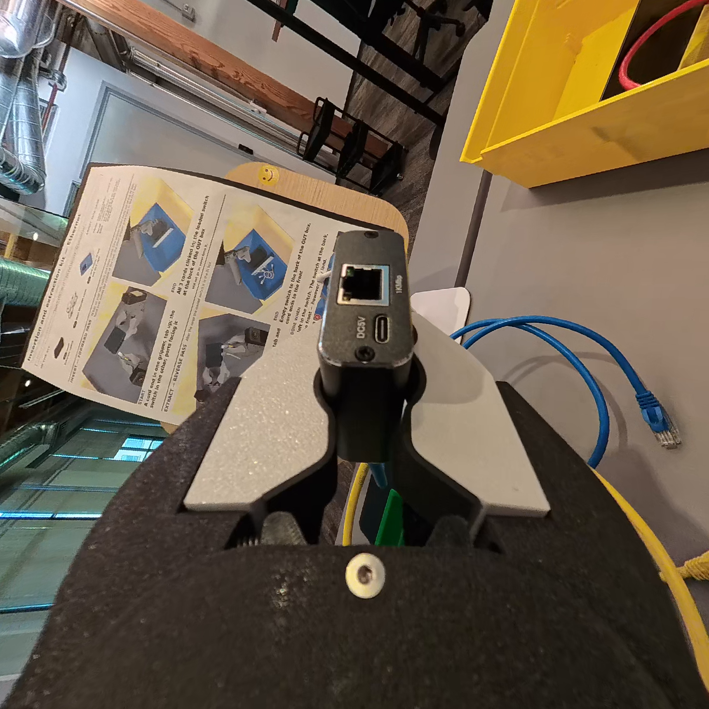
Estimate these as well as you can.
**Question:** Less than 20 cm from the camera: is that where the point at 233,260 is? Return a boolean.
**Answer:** false

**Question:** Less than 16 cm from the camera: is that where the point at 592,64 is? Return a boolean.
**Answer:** false

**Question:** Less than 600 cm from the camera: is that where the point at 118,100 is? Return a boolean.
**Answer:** true

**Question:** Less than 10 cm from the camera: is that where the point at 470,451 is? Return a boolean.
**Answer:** true

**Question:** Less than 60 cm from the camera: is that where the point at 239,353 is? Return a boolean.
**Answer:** true

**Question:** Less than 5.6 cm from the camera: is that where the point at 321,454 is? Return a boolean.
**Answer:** false

